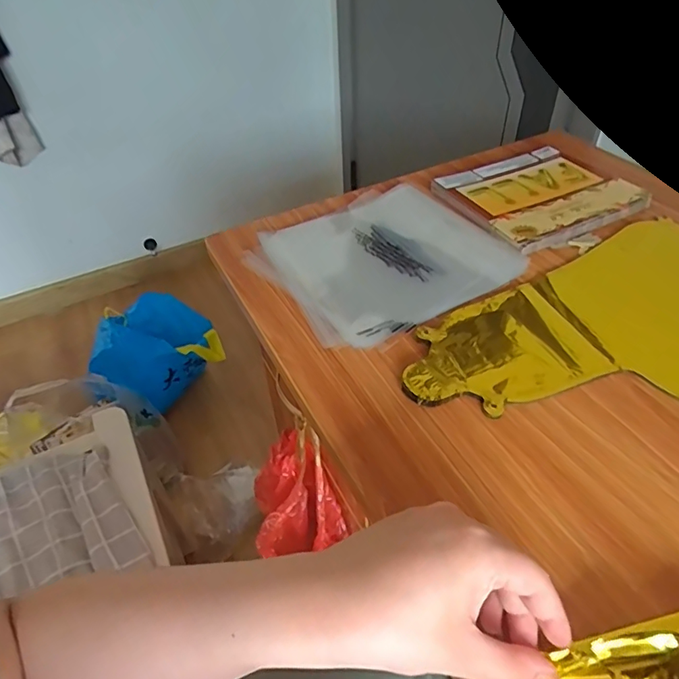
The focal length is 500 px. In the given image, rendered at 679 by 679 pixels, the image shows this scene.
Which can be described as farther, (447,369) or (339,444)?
(447,369)

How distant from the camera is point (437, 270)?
0.500 meters

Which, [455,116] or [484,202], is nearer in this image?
[484,202]

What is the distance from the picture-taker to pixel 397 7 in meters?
1.320

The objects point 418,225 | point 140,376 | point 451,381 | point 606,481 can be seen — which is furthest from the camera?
point 140,376

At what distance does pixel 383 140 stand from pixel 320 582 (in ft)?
5.180

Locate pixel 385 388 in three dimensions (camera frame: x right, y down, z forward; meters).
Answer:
(0.036, 0.039, 0.398)

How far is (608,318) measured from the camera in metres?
0.447

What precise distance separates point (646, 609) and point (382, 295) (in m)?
0.303

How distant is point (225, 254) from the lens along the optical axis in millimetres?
528

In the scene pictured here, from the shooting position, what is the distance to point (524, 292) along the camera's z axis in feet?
1.507

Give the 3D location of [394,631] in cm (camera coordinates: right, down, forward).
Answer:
(2.6, 14.0, 23.8)

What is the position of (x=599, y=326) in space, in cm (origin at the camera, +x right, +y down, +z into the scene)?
(23.0, -1.2, 43.9)

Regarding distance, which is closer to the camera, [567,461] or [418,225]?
[567,461]

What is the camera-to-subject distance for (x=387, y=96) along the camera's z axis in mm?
1525

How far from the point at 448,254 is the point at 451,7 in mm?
1141

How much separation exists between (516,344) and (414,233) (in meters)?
0.181

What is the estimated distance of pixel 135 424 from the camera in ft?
3.697

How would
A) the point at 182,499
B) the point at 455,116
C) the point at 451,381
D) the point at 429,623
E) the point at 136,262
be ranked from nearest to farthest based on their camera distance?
the point at 429,623
the point at 451,381
the point at 182,499
the point at 455,116
the point at 136,262

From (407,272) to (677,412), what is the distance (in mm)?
256

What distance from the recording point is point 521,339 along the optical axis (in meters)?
0.433

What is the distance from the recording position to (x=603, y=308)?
1.499 ft

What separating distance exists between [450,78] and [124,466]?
134.5cm
